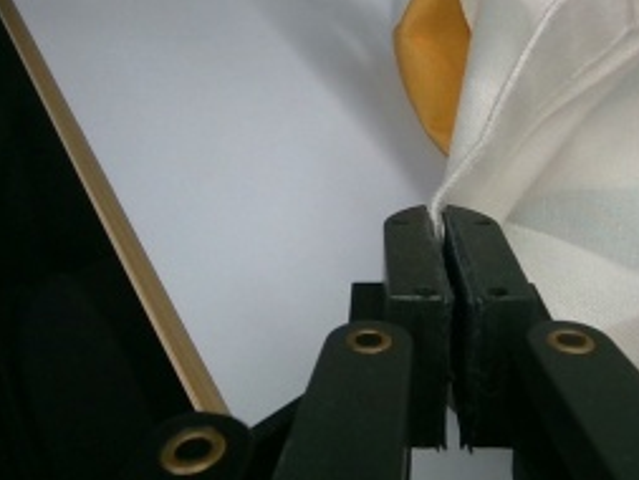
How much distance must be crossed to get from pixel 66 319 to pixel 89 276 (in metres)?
0.013

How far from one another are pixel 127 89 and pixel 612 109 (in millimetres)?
166

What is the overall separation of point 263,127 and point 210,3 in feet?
0.231

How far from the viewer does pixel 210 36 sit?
0.214 m

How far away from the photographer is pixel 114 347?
0.509ft

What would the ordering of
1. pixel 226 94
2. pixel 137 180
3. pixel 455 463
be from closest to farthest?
pixel 455 463
pixel 137 180
pixel 226 94

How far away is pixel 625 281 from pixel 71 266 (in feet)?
0.519

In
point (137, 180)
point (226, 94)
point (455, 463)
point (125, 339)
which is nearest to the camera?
point (455, 463)

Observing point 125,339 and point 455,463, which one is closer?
point 455,463

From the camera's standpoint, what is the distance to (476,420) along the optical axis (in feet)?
0.253

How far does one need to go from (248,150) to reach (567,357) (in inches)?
5.51

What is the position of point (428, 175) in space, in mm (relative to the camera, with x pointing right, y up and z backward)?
(37, 22, -183)

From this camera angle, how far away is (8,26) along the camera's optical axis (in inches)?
8.39

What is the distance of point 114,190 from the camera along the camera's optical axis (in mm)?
176

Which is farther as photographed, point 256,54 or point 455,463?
point 256,54

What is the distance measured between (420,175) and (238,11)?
0.105 m

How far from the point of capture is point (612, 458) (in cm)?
4.9

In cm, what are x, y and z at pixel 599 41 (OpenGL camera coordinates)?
(7.4, 5.2, -13.4)

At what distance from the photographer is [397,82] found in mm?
206

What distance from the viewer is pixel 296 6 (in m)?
0.227

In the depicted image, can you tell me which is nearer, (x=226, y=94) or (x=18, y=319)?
(x=18, y=319)

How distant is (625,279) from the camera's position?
149 mm

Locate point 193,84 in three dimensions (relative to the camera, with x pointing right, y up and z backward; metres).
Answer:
(-0.044, 0.056, -0.201)
